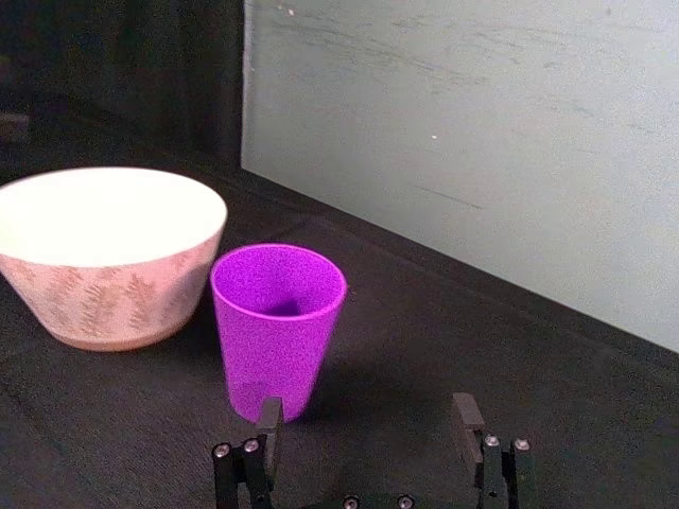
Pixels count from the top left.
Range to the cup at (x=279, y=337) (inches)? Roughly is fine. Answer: 7
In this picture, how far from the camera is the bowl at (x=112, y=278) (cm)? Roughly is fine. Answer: 20
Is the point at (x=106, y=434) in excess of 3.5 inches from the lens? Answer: yes
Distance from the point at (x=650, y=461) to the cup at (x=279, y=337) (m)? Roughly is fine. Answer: 0.24
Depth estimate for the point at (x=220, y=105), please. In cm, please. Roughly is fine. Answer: 82
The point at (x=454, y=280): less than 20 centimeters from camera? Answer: no
